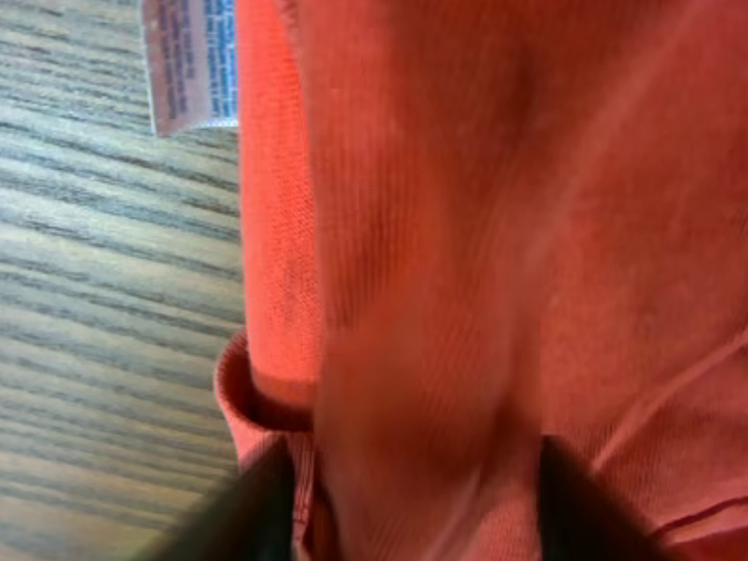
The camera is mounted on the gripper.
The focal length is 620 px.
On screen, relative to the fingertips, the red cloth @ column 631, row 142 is higher.
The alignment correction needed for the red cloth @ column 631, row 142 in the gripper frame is 0.034 meters right and 0.045 meters up.
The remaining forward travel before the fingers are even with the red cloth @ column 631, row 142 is 0.022 meters.
